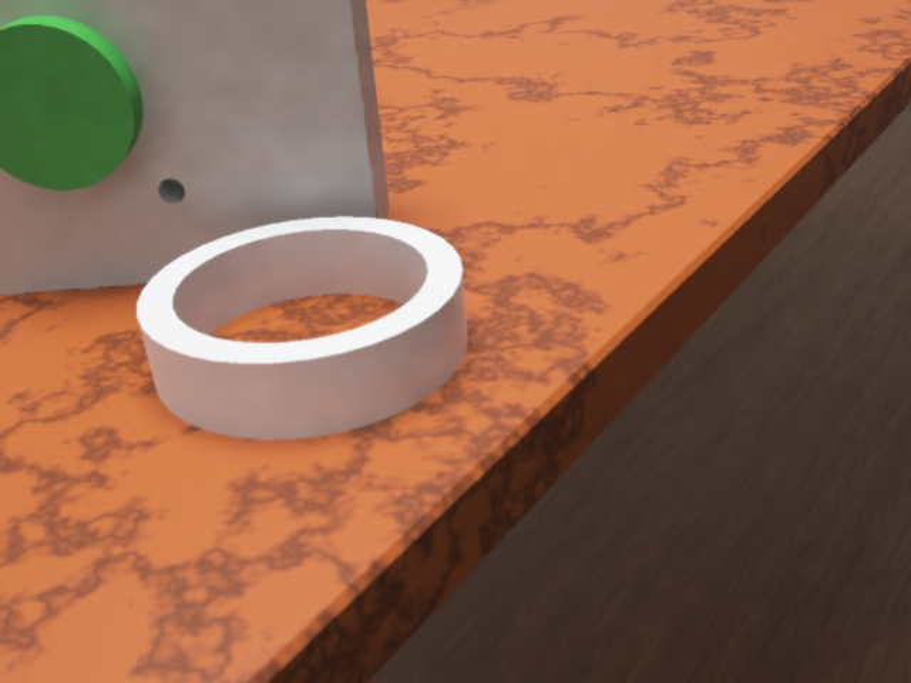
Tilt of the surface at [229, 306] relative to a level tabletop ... 90 degrees
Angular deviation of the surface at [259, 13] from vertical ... 0 degrees
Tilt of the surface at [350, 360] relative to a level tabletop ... 90 degrees
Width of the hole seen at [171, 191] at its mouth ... 1cm
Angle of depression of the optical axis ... 29 degrees
